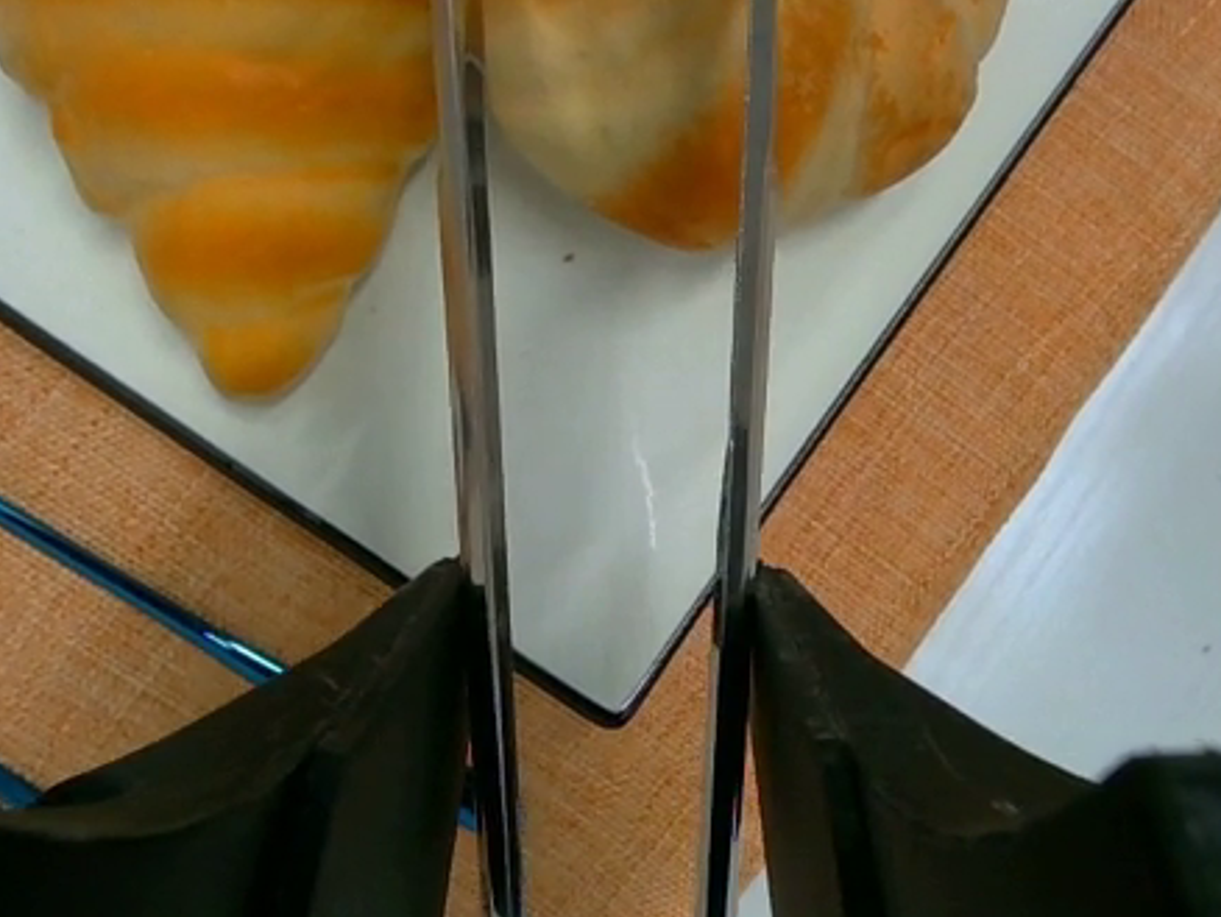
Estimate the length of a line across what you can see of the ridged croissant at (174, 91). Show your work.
True size ~ 6.6 cm
Endpoints: (26, 91), (433, 91)
Size in the image = 433 - 26 = 407 px
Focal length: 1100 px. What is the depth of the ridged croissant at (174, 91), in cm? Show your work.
Depth = focal length * true size / size in the image = 1100 * 6.6 / 407 = 17.8 cm
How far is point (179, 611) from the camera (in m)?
0.220
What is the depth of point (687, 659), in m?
0.235
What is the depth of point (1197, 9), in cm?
24.0
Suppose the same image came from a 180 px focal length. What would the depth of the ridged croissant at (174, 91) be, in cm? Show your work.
Depth = focal length * true size / size in the image = 180 * 6.6 / 407 = 2.9 cm
